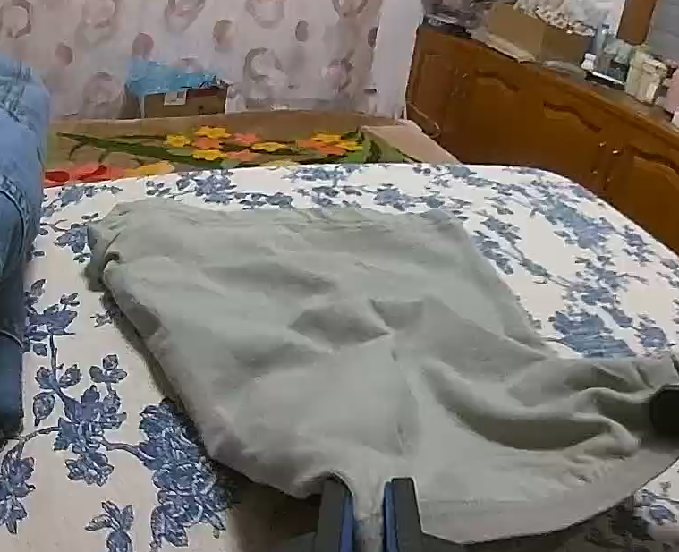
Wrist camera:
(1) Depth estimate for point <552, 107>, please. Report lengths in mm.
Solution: 1535
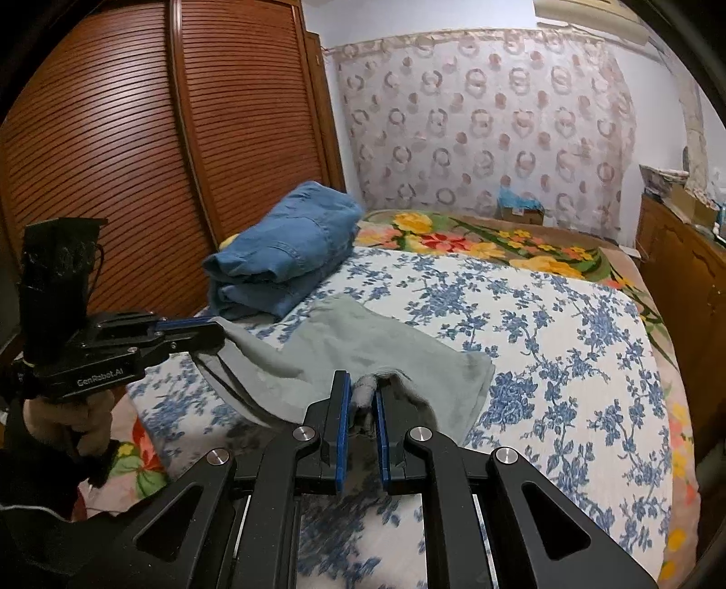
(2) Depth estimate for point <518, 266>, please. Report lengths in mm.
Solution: 890
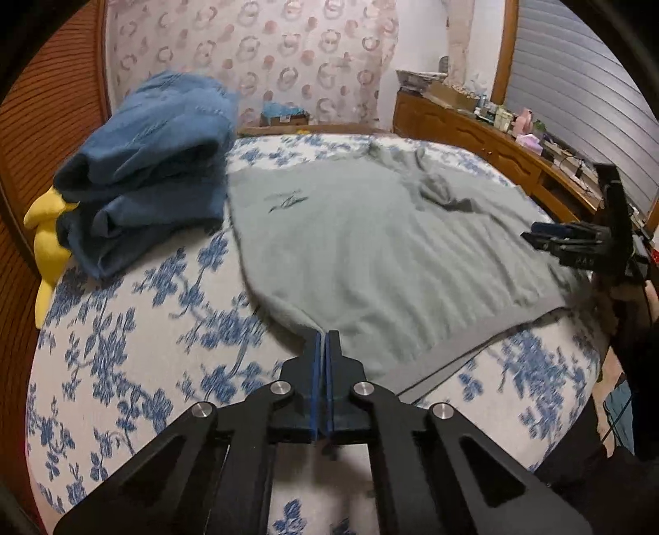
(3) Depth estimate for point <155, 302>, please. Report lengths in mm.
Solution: 135
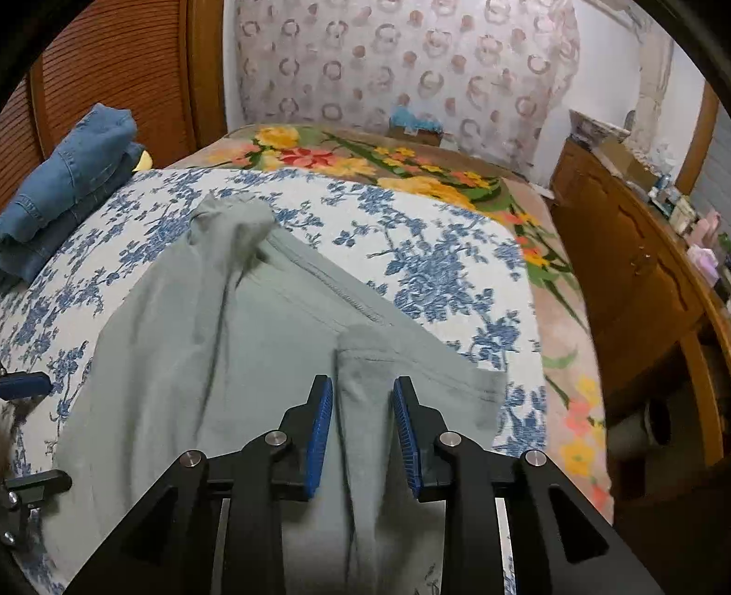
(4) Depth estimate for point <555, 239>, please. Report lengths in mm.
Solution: 782
